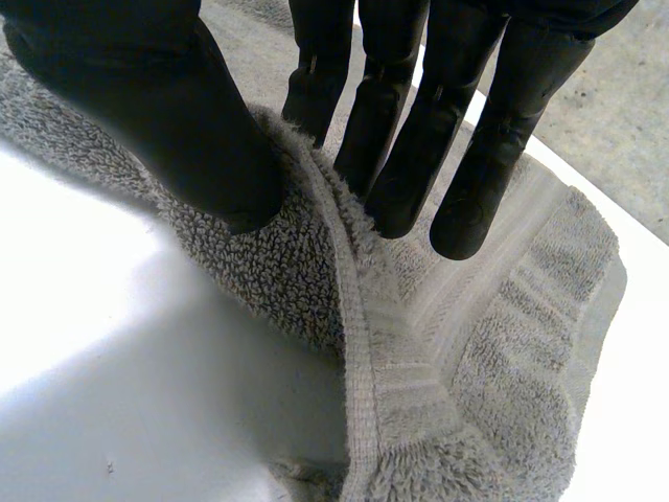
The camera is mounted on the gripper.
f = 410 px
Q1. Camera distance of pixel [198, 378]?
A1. about 13.0 cm

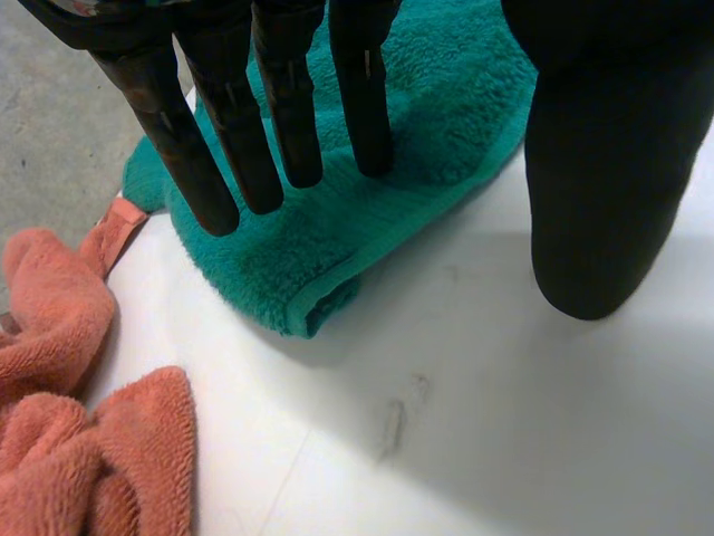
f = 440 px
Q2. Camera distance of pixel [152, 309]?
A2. about 26.0 cm

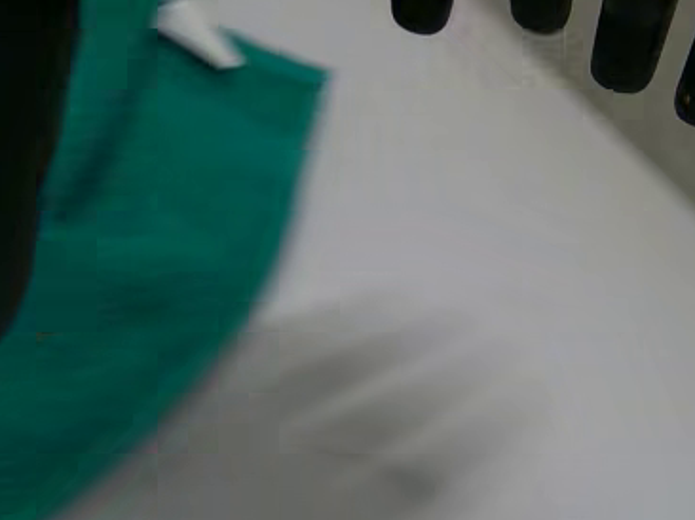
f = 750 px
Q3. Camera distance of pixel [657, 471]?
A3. about 33.0 cm

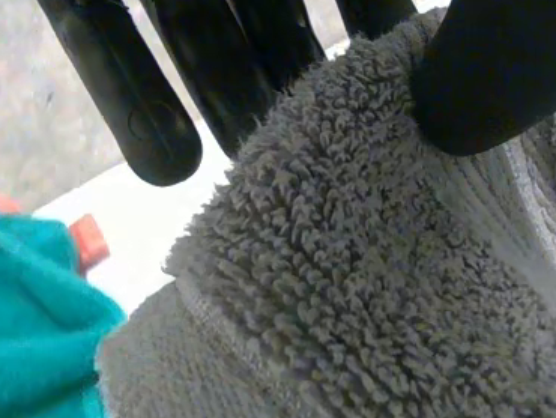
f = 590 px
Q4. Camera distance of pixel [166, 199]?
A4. about 51.5 cm

